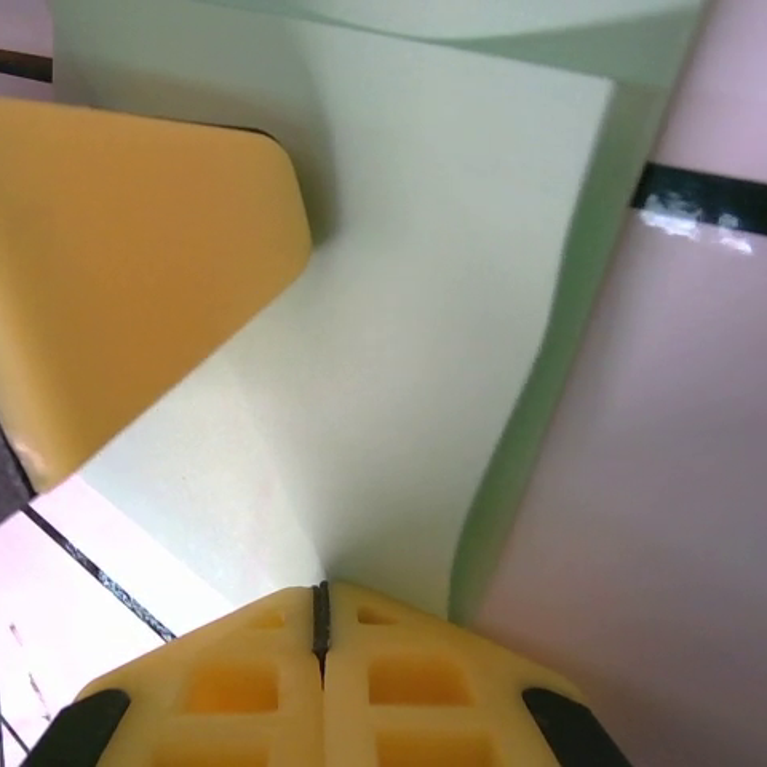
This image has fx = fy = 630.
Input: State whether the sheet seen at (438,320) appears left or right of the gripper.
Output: Right
